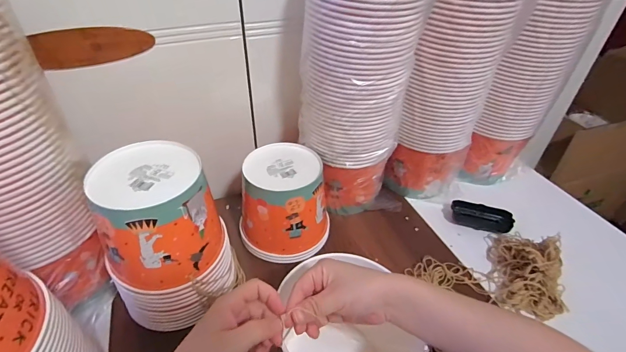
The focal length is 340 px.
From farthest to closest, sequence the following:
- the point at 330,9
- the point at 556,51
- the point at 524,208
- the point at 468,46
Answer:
the point at 524,208 > the point at 556,51 > the point at 468,46 > the point at 330,9

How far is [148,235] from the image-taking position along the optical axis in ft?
1.266

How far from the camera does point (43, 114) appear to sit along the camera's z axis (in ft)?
1.234

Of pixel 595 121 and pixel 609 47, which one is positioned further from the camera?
pixel 609 47

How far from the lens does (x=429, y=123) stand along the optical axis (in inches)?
23.68

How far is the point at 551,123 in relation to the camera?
1015 millimetres

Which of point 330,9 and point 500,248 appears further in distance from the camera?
point 500,248

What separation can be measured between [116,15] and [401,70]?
69.8 centimetres

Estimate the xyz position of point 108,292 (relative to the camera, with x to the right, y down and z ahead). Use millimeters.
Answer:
(-314, 179, 522)

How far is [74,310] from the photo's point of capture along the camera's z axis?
18.58 inches

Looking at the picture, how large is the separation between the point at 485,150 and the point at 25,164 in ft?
2.455

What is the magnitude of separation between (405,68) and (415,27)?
0.191 ft

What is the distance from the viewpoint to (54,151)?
15.56 inches

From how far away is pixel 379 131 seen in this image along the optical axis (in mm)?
545

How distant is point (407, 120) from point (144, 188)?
1.422 ft

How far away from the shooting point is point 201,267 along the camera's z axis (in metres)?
0.451

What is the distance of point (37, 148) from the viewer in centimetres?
37.9

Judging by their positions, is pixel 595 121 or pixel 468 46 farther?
pixel 595 121

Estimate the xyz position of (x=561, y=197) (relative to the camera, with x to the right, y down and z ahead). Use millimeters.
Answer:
(545, 48, 747)

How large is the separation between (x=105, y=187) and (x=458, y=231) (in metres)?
0.590

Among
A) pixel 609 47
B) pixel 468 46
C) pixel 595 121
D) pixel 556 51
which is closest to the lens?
pixel 468 46

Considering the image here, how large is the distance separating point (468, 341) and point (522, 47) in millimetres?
489

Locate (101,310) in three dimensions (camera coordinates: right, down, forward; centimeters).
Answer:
(-31.2, 19.9, 50.4)
